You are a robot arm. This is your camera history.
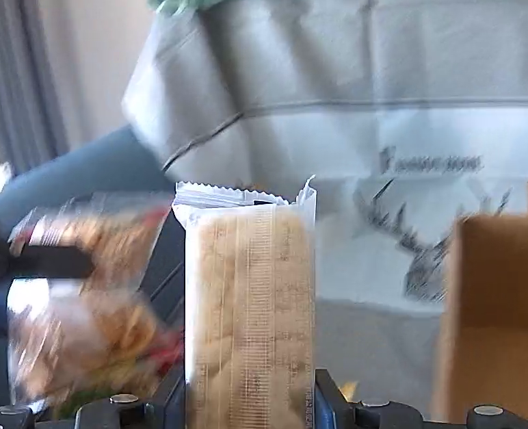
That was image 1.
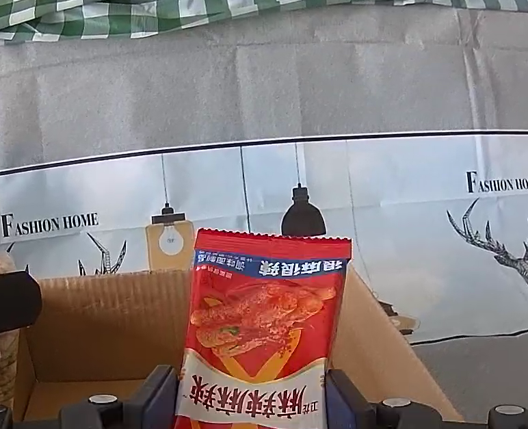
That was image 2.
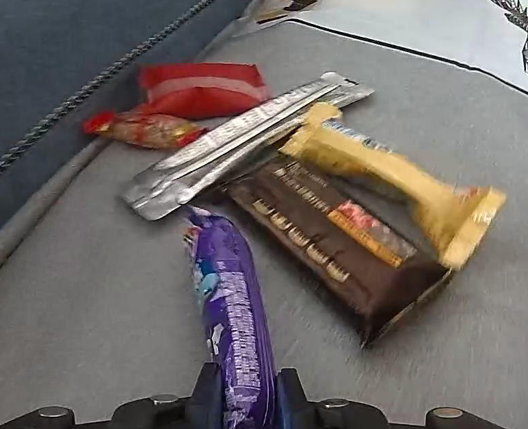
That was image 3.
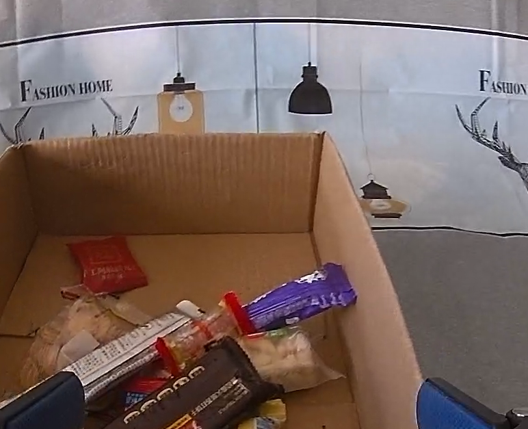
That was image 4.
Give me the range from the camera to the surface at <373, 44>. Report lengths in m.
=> Around 0.631 m
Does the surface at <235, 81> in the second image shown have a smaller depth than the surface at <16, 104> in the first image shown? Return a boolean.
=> True
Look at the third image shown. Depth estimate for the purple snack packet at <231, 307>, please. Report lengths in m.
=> Around 0.146 m
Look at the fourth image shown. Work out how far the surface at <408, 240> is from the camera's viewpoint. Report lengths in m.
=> Around 0.513 m
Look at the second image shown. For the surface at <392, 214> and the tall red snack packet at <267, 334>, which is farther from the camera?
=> The surface at <392, 214>
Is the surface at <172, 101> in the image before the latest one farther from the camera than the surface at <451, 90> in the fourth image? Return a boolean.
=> False
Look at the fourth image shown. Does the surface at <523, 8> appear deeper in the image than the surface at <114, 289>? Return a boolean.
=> True
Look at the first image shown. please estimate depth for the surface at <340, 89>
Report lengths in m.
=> Around 0.618 m
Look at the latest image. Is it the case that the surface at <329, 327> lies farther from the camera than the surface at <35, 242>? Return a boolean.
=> False
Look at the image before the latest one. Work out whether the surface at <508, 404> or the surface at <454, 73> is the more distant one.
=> The surface at <454, 73>
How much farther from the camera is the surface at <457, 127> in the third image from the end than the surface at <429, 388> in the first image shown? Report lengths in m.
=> 0.278 m
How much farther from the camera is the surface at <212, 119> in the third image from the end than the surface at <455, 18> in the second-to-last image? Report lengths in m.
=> 0.221 m
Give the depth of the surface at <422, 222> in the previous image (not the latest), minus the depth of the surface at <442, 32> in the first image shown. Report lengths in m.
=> -0.348 m
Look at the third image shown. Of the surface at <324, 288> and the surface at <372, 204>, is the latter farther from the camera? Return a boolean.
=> True
